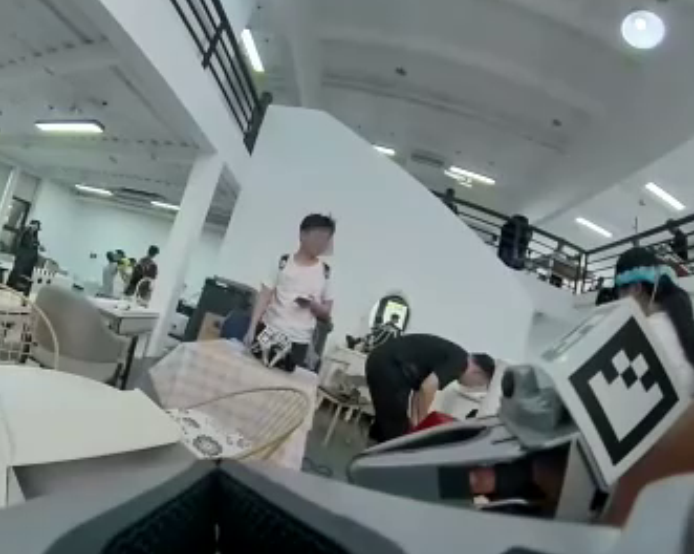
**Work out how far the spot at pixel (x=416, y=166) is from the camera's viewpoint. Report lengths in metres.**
8.522 metres

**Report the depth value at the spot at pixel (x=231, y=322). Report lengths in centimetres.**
255.0 centimetres

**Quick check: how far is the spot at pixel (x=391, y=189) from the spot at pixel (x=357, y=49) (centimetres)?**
317.7 centimetres

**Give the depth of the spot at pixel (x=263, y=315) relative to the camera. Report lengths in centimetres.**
194.3 centimetres

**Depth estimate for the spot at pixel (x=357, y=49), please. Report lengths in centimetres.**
537.7 centimetres

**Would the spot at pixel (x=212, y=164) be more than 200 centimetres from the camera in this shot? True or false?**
true

